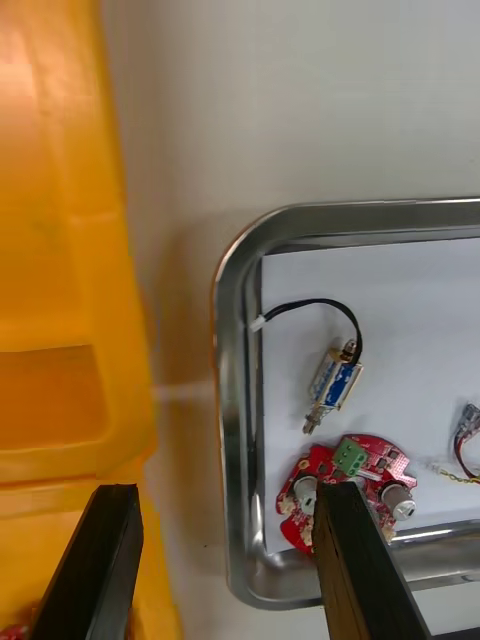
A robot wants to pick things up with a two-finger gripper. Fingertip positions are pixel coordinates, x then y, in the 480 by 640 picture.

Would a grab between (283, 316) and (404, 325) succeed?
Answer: No

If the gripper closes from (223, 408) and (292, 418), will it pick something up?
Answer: No

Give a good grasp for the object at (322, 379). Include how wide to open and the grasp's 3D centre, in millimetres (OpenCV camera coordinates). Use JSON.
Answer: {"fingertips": [[294, 378], [360, 390]], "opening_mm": 40, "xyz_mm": [54, 41, 217]}

